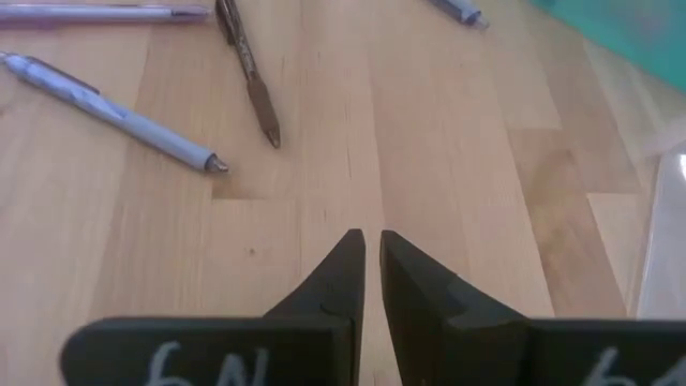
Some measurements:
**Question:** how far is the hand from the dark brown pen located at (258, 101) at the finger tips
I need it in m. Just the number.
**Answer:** 0.140

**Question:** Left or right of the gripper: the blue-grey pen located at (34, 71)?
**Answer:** left

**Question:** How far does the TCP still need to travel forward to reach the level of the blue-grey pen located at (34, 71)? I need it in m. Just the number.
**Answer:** 0.102

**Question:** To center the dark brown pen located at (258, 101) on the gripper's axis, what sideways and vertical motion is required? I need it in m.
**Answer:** left by 0.062, up by 0.033

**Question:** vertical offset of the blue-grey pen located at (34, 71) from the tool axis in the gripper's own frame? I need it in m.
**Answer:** up by 0.051

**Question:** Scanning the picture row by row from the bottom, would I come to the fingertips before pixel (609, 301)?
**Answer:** no

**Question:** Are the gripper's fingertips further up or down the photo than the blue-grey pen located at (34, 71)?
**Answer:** down

